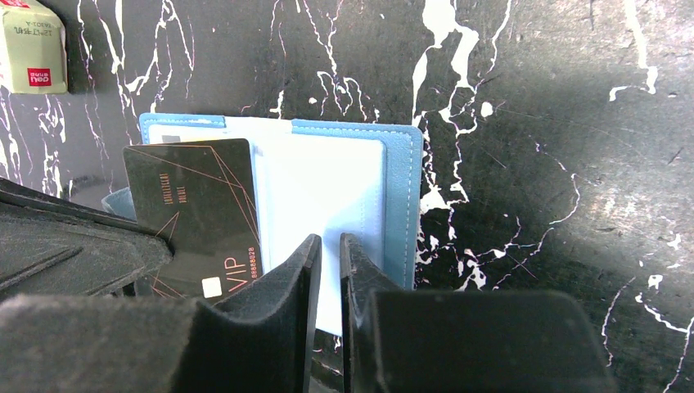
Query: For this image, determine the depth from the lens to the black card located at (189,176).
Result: 6.5 inches
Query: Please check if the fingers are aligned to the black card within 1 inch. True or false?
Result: false
